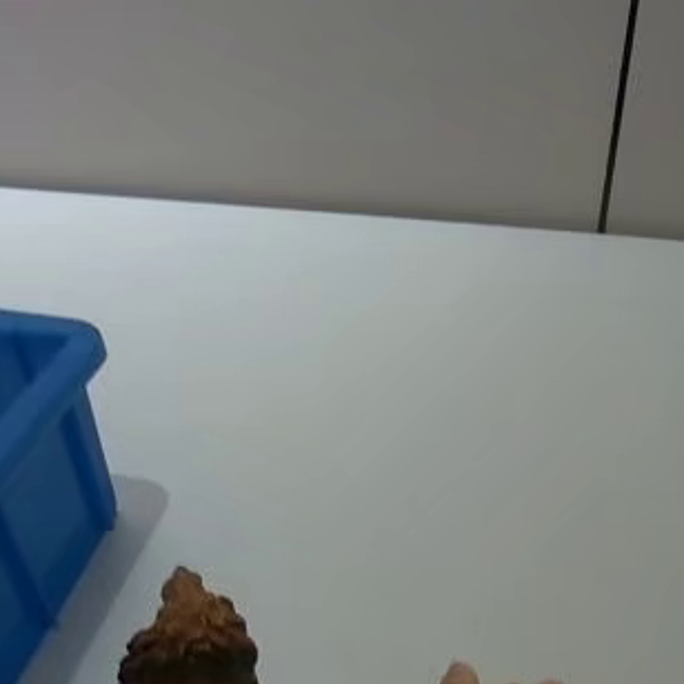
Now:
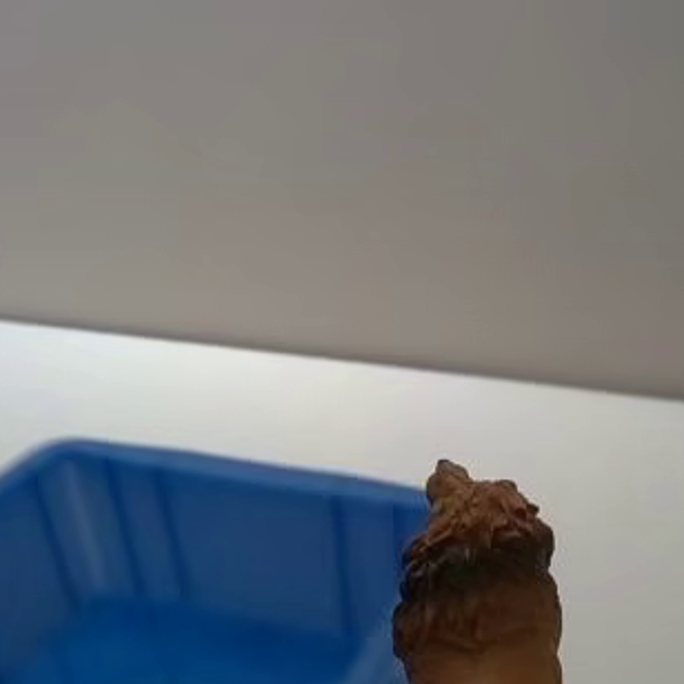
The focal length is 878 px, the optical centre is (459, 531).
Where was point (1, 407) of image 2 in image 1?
out of view
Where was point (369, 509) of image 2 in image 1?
out of view
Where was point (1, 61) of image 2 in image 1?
out of view
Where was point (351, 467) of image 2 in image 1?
[30, 306]
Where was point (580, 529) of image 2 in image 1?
[277, 357]
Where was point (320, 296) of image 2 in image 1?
out of view
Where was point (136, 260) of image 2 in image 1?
out of view
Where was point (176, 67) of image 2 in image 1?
out of view
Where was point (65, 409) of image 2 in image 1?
out of view
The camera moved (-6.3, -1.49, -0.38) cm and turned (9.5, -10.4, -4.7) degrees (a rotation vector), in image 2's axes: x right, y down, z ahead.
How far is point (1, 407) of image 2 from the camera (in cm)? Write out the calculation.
Same point in image 1: out of view, so can't triangulate
Depth ≈ 53.1 cm
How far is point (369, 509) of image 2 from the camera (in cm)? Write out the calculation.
Same point in image 1: out of view, so can't triangulate
Depth ≈ 31.1 cm
